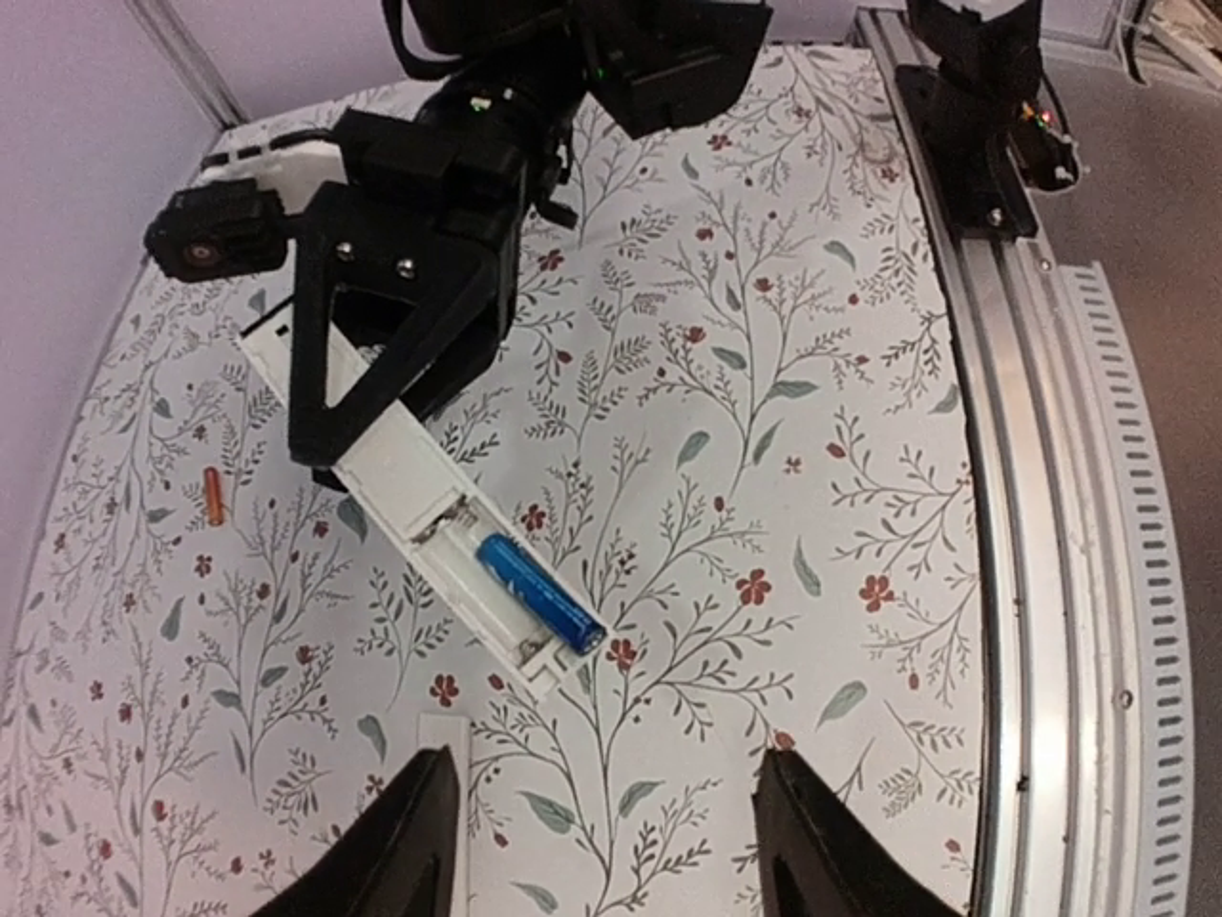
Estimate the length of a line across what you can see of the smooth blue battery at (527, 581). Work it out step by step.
Real span ≈ 4.1 cm
Edges: (486, 541), (594, 647)
Apparent span = √((594 - 486)² + (647 - 541)²) = 151 px
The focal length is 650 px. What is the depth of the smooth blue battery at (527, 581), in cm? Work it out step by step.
Depth = focal length · real span / apparent span = 650 · 4.1 / 151 = 17.6 cm
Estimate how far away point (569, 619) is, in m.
0.170
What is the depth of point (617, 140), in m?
0.469
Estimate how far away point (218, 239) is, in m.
0.202
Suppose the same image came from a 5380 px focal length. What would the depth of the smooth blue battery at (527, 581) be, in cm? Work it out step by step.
Depth = focal length · real span / apparent span = 5380 · 4.1 / 151 = 146.1 cm
